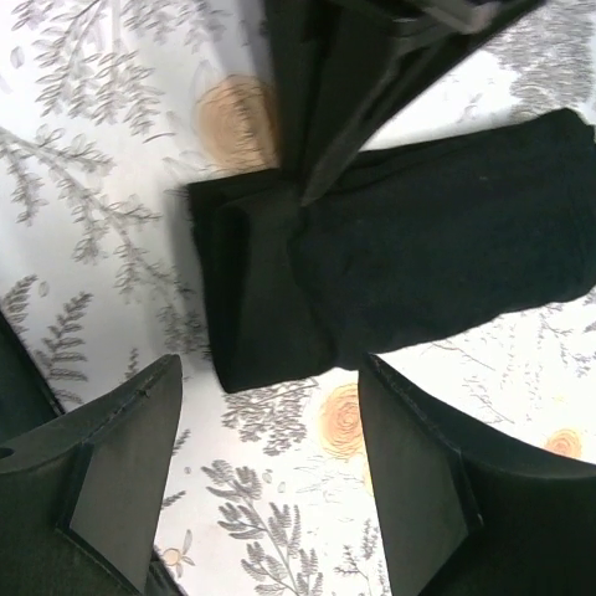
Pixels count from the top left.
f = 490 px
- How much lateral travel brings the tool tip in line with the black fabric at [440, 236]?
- right by 0.078 metres
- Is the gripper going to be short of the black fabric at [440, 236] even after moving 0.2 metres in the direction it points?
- no
